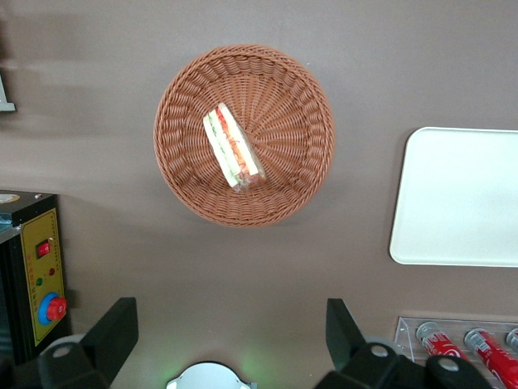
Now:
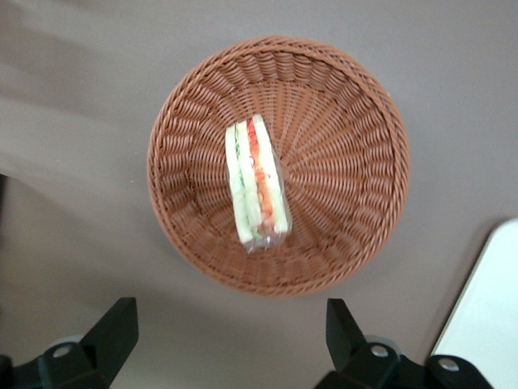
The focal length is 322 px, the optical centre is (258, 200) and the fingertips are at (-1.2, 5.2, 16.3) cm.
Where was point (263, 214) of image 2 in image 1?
[240, 166]
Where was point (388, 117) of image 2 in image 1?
[307, 82]
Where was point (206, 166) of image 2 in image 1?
[196, 148]
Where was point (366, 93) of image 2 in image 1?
[288, 69]
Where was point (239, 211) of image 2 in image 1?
[225, 168]
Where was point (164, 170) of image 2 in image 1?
[168, 158]
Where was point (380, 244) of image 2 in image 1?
[327, 168]
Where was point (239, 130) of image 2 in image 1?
[212, 117]
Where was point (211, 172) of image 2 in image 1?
[201, 152]
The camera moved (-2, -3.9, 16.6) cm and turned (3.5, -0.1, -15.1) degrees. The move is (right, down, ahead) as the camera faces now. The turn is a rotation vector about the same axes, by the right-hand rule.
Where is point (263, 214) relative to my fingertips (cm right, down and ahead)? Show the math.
Match in image 1: (240, 166)
Lens distortion: small
Corrected for the turn = (240, 166) rotated by (-3.5, 0.1, 15.1) degrees = (248, 182)
Disparity in y = 182 - 214 = -32 px
Pixels from centre = 182 - 200 = -18 px
Depth = (focal length * move down - pixels from centre * move ahead) / disparity = (322 * (-3.9) - (-18) * 16.6) / (-32) = (-1255.8 - (-298.8)) / (-32) = -957 / (-32) = 29.9 cm
Right of the camera = (x - centre x) * depth / focal length = (263 - 258) * 29.9 / 322 = 0.5 cm
Down from the camera = (y - centre y) * depth / focal length = (214 - 200) * 29.9 / 322 = 1.3 cm
Offset = (right, down, depth) - fingertips = (0.5, 1.3, 29.9) - (-1.2, 5.2, 16.3) = (1.7, -3.9, 13.6) cm
Between the fingers? no
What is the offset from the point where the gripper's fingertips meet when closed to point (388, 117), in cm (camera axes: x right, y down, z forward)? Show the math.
Match in image 1: (307, 82)
Lens distortion: small
Corrected for the turn = (307, 82) rotated by (-3.5, 0.1, 15.1) degrees = (333, 120)
Disparity in x = 333 - 388 = -55 px
Pixels from centre = 333 - 258 = 75 px
Depth = (focal length * move right - pixels from centre * move ahead) / disparity = (322 * (-2) - 75 * 16.6) / (-55) = (-644 - 1245) / (-55) = -1889 / (-55) = 34.3 cm
Right of the camera = (x - centre x) * depth / focal length = (388 - 258) * 34.3 / 322 = 13.8 cm
Down from the camera = (y - centre y) * depth / focal length = (117 - 200) * 34.3 / 322 = -8.8 cm
Offset = (right, down, depth) - fingertips = (13.8, -8.8, 34.3) - (-1.2, 5.2, 16.3) = (15.0, -14.0, 18.0) cm
Between the fingers? no
